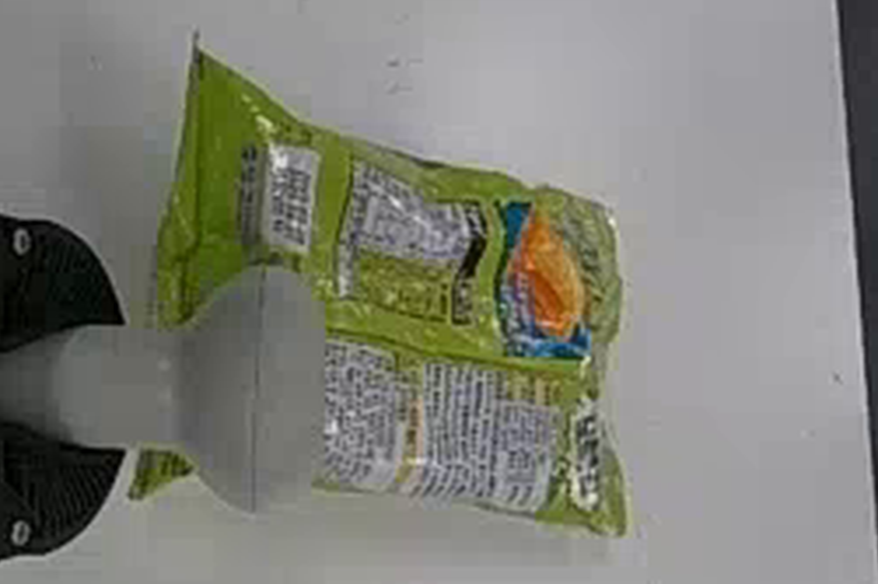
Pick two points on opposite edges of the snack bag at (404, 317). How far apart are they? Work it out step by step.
Physical size ≈ 13.8 cm
Endpoints: (372, 489), (433, 163)
Size in pixels = √((433 - 372)² + (489 - 163)²) = 332 px
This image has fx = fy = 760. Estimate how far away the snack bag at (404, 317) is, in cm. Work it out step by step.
Depth = focal length · physical size / size in pixels = 760 · 13.8 / 332 = 31.6 cm
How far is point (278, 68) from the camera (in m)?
0.339
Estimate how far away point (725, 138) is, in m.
0.490
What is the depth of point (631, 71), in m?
0.456
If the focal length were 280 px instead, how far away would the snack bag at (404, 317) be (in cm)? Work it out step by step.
Depth = focal length · physical size / size in pixels = 280 · 13.8 / 332 = 11.6 cm
